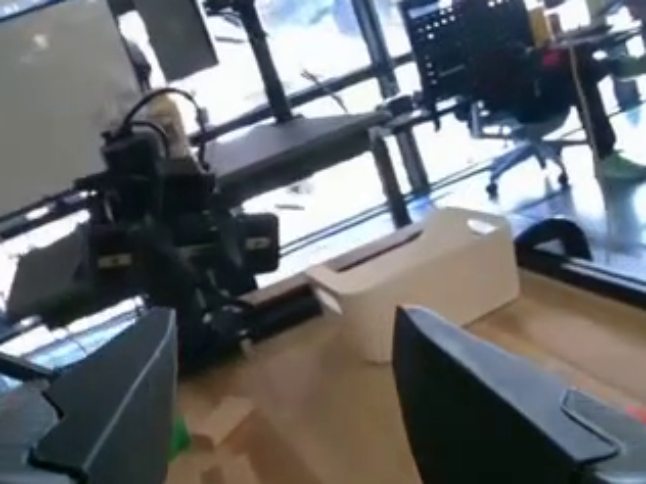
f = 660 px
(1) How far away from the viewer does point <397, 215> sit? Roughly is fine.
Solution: 325 cm
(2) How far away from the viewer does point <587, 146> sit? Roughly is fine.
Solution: 370 cm
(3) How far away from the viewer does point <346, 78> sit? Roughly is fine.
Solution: 394 cm
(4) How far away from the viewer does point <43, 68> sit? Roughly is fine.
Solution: 299 cm
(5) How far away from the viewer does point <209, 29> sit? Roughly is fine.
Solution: 116 cm
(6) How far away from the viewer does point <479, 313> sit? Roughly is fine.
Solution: 70 cm
